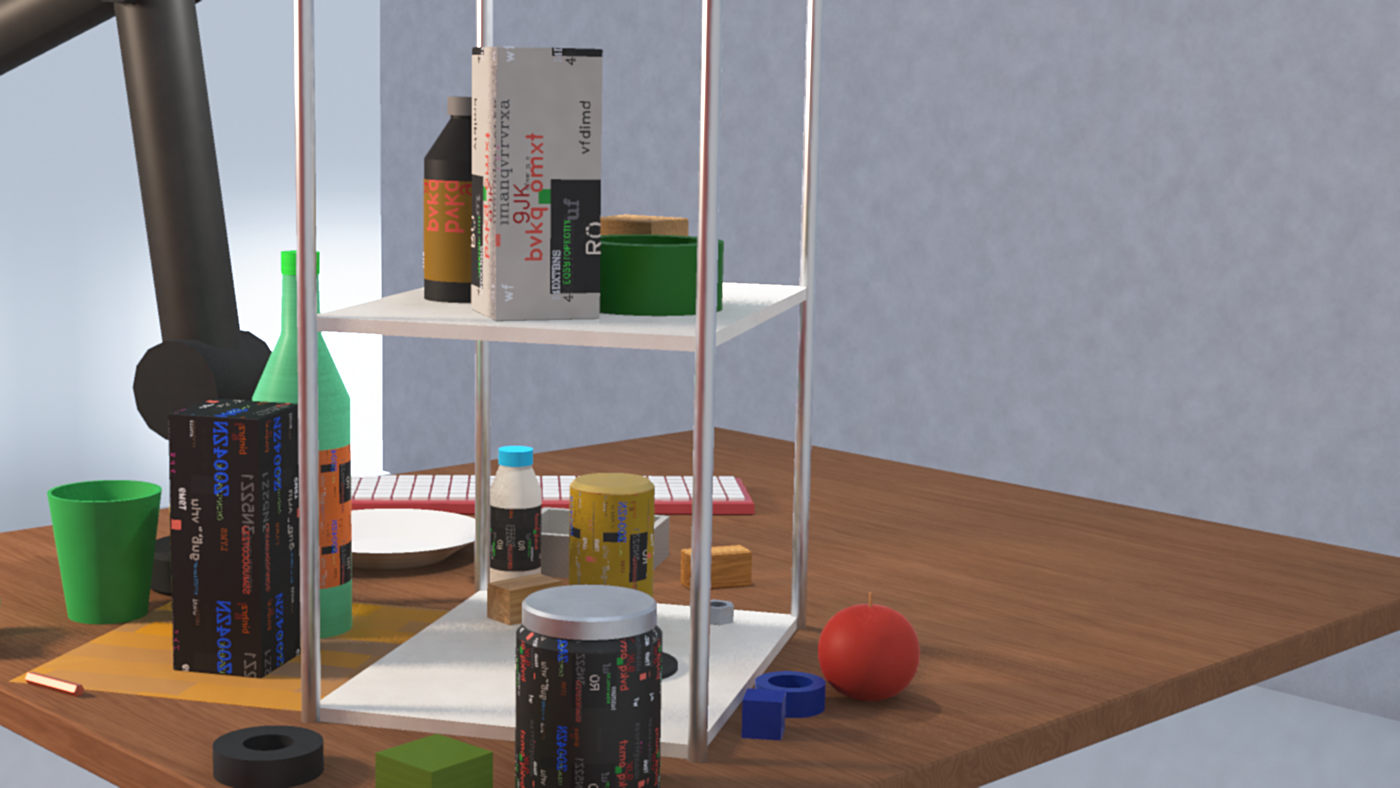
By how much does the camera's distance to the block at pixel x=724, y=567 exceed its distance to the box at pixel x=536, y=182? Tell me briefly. Roughly 0.43 m.
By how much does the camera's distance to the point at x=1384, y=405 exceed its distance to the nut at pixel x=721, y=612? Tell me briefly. Roughly 2.83 m.
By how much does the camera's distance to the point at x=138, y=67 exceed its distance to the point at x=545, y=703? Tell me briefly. Roughly 0.46 m.
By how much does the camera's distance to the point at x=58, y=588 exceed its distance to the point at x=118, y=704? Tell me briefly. Roughly 0.31 m.
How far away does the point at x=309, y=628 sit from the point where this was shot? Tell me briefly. Estimated at 1.36 m.
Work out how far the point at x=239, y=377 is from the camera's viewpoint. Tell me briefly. 1.69 m.
